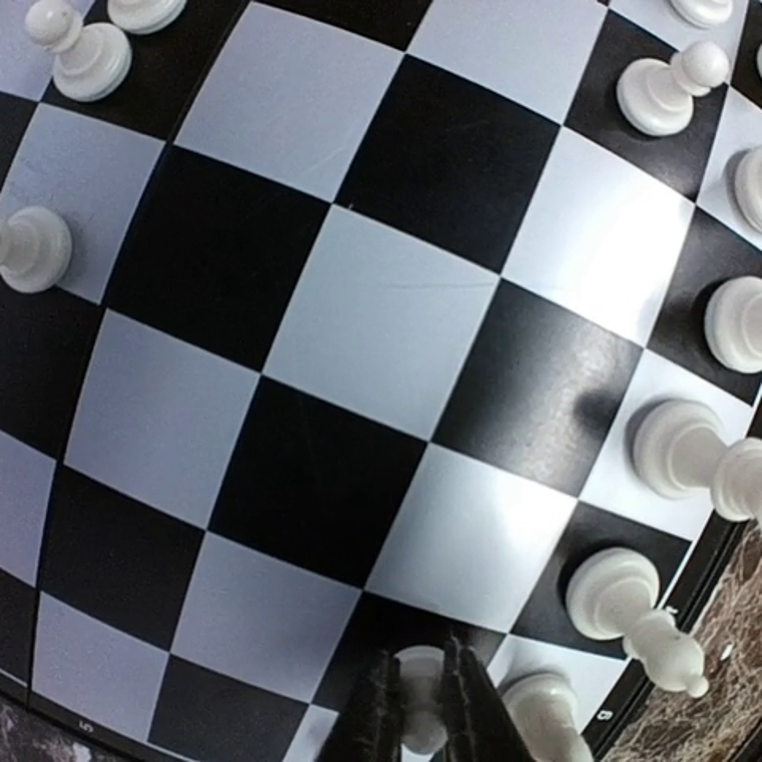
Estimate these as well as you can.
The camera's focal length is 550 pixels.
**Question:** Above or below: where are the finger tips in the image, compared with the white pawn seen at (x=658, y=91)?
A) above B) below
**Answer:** B

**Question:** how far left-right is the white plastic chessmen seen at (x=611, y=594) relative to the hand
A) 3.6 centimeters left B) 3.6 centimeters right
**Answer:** B

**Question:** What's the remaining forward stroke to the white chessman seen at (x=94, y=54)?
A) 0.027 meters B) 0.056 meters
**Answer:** A

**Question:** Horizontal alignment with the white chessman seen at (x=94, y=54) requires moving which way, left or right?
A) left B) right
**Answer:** A

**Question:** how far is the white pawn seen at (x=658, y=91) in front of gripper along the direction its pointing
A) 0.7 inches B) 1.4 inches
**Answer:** B

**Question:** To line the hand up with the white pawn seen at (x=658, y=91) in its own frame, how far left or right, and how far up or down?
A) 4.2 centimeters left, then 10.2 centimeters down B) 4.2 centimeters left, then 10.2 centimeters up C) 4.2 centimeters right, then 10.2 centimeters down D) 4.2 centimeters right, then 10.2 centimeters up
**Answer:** D

